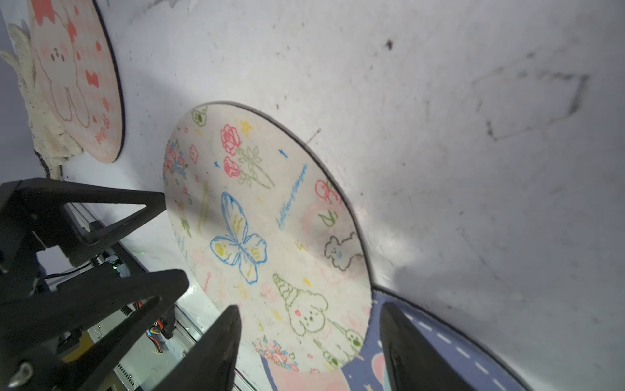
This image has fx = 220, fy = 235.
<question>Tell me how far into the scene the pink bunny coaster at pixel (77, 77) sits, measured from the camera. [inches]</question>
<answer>8 in or so.</answer>
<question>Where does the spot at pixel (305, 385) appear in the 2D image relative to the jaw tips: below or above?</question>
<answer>The spot at pixel (305, 385) appears below the jaw tips in the 2D image.</answer>
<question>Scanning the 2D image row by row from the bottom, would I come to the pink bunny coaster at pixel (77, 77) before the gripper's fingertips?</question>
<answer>No.</answer>
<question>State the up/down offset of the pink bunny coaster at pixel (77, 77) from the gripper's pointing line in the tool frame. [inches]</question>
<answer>You need 3 in up.</answer>
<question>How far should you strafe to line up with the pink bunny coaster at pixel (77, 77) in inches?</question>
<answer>9 in left, approximately.</answer>
